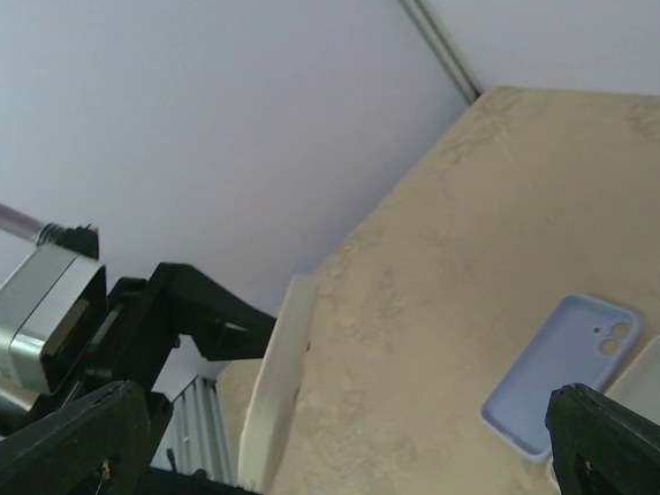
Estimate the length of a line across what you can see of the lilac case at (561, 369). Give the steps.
Real span ~ 15.1 cm
Edges: (508, 441), (611, 303)
Span in the image = sqrt((611 - 508)**2 + (441 - 303)**2) = 172 px
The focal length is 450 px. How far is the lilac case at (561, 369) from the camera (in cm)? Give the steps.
Distance = focal length * real span / span in the image = 450 * 15.1 / 172 = 39.5 cm
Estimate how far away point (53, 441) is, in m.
0.067
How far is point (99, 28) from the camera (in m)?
0.594
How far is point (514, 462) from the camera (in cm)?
37.7
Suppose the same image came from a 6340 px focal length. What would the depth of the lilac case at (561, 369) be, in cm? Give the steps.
Distance = focal length * real span / span in the image = 6340 * 15.1 / 172 = 556.6 cm
